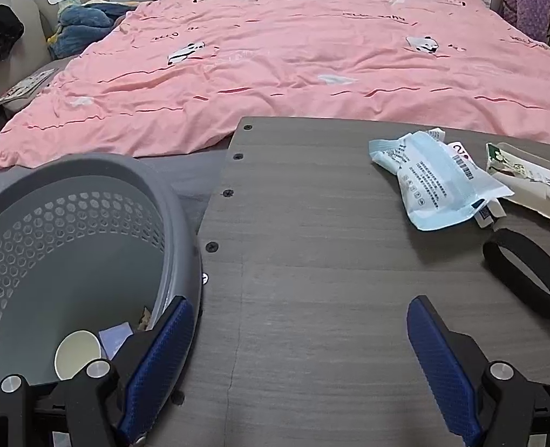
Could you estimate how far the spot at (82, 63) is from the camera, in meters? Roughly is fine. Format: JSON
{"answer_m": 0.82}

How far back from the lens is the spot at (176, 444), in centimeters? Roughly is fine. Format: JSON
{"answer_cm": 13}

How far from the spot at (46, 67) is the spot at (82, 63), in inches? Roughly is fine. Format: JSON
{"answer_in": 23}

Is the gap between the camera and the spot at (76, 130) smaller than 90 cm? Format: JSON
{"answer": true}

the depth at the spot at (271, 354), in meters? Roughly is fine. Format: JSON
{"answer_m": 0.16}

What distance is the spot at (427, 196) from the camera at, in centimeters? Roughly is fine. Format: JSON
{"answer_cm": 19}

